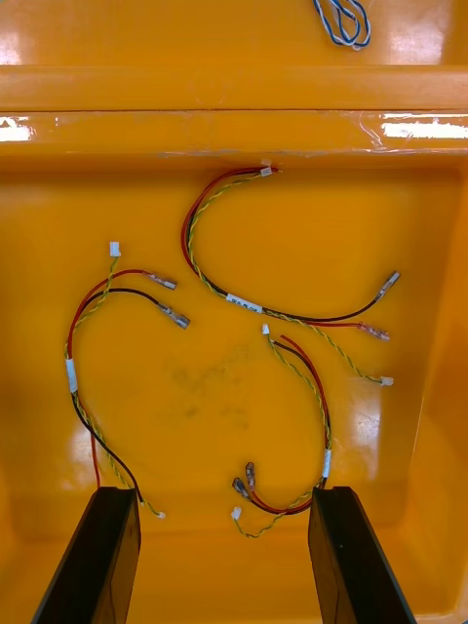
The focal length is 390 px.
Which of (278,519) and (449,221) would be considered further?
(278,519)

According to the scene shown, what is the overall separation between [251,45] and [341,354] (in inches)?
7.29

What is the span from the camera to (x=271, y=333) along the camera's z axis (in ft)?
0.81

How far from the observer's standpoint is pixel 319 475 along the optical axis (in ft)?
0.94

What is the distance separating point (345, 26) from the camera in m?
0.19

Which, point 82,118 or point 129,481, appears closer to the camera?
point 82,118

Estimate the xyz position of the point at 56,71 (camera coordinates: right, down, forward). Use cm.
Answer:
(-6.3, -9.0, 14.2)

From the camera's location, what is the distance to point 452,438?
239 millimetres

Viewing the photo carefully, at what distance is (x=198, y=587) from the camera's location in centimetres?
26.2

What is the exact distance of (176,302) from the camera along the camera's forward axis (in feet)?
0.78

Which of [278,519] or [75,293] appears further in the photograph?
[278,519]

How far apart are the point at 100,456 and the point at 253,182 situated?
8.33 inches

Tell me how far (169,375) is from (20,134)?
159 mm

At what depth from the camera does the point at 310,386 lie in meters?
0.26

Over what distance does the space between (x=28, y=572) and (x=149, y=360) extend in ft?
0.60

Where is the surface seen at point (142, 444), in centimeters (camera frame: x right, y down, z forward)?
(-5.8, 9.3, 26.9)

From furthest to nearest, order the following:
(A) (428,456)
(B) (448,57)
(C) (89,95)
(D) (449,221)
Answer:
(A) (428,456)
(D) (449,221)
(B) (448,57)
(C) (89,95)

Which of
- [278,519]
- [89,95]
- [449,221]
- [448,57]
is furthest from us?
[278,519]

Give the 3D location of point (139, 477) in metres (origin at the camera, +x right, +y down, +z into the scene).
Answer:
(-0.062, 0.120, 0.279)

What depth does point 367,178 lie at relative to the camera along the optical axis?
218 mm

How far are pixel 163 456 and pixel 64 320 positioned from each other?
0.12 metres

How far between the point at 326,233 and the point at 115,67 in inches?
5.45

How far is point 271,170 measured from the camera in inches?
8.28
